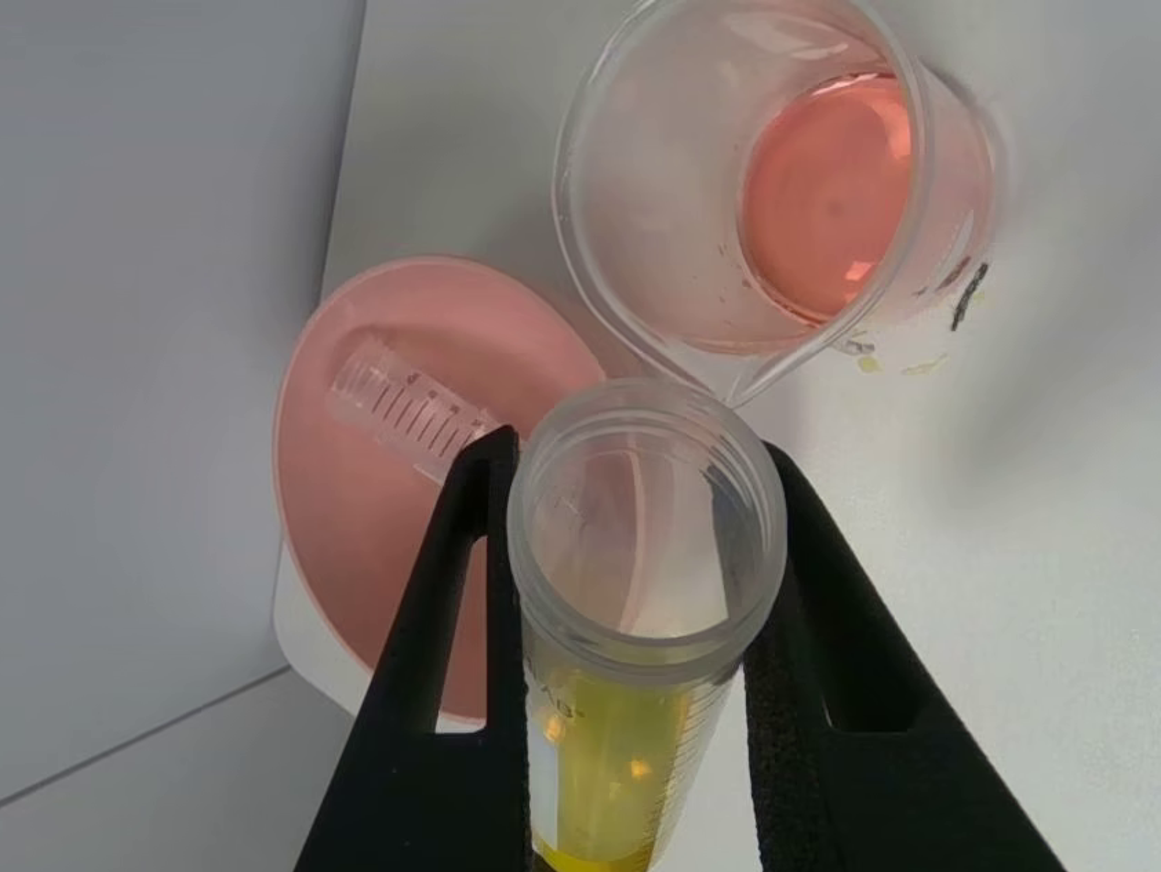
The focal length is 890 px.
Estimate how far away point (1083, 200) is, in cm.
23.7
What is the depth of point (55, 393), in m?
0.308
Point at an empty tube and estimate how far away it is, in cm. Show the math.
Position in the image: (408, 410)
Edges: (386, 445), (432, 377)
Apparent size = sqrt((432 - 386)^2 + (445 - 377)^2) = 82 px
Actual size ≈ 2.8 cm
Depth = focal length * actual size / apparent size = 890 * 2.8 / 82 = 30.4 cm
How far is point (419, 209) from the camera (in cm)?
35.5
